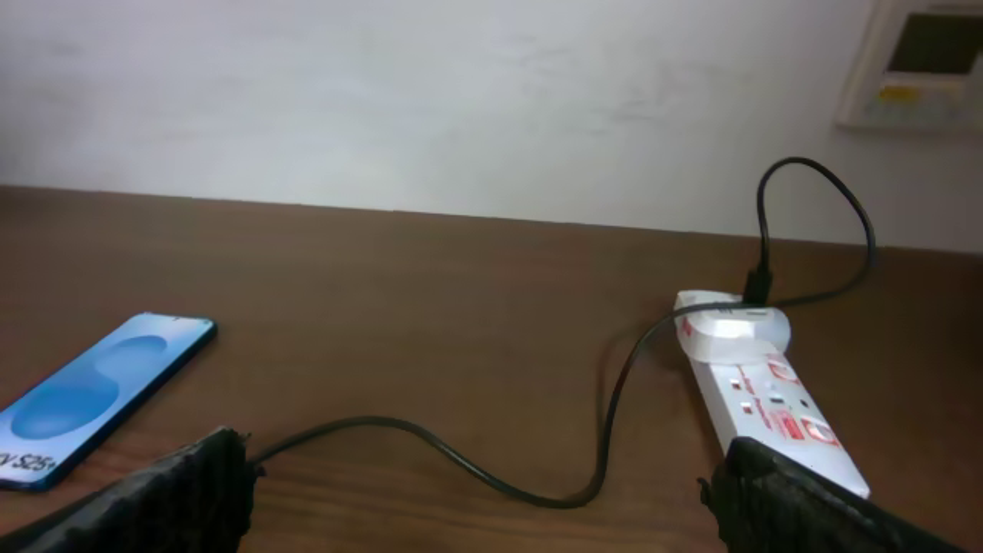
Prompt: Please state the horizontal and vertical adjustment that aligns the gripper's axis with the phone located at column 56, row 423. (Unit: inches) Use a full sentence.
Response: The alignment correction needed for the phone located at column 56, row 423 in the gripper's frame is 10.4 inches to the left and 5.3 inches down.

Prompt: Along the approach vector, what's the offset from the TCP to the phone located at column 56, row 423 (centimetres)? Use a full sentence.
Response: Only counting the approach direction, the phone located at column 56, row 423 is forward of the fingertip plane by 16.2 centimetres.

